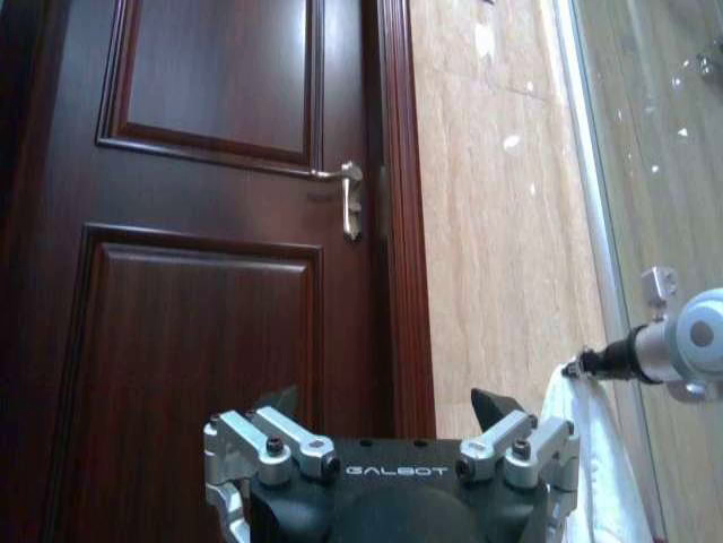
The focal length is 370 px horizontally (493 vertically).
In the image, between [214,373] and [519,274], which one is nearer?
[214,373]

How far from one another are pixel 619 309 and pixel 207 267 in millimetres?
900

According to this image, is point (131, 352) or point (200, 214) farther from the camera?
point (200, 214)

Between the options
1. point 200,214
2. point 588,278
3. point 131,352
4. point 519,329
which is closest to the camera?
point 131,352

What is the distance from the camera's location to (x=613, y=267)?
873mm

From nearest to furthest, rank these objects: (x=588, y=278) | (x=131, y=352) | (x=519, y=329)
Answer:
(x=131, y=352) → (x=519, y=329) → (x=588, y=278)

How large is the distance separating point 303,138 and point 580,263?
0.687 meters

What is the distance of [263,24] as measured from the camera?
857mm

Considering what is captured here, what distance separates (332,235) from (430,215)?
0.211 m

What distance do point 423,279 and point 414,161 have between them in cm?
19.4

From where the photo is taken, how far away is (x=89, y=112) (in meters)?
0.682

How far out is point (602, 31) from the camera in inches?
43.08

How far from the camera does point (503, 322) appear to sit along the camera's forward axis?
77.7 cm

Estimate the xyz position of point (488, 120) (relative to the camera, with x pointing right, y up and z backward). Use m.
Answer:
(0.287, 0.281, -0.894)

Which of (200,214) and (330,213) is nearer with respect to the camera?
(200,214)

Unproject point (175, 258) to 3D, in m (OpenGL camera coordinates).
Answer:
(-0.361, 0.023, -0.679)

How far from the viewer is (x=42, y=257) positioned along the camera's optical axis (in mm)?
607

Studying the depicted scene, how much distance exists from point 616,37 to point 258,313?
1.188m

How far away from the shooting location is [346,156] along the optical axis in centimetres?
84.8

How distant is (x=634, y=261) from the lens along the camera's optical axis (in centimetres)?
89.9

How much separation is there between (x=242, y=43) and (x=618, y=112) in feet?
3.252

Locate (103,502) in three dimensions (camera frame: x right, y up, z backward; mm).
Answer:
(-419, -268, -571)

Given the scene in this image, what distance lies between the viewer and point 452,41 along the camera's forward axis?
915mm
